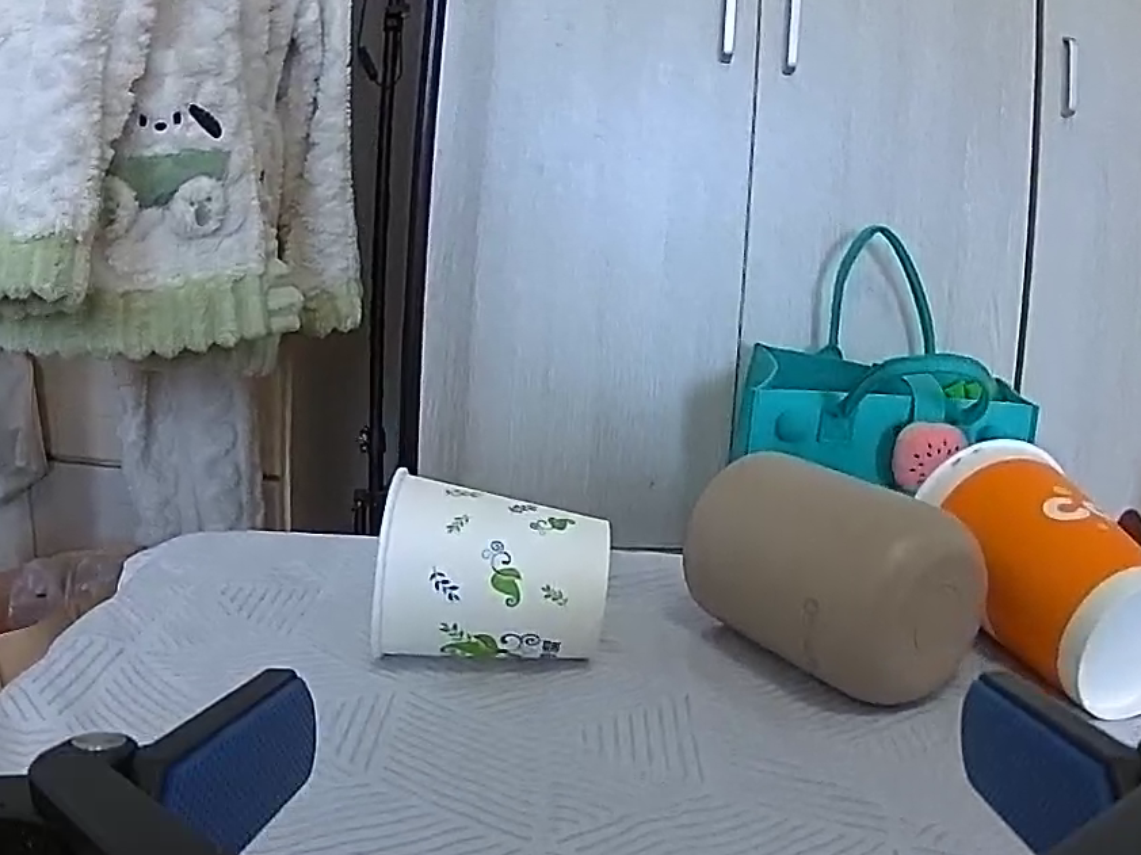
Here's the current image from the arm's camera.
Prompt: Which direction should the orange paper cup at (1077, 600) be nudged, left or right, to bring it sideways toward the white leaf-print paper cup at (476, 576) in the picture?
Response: left

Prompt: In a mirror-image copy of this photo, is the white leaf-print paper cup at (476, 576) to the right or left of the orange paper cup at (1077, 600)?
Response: right

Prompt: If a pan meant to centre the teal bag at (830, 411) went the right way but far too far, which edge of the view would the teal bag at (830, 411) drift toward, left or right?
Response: left

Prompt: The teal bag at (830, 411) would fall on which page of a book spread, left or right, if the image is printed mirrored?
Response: left

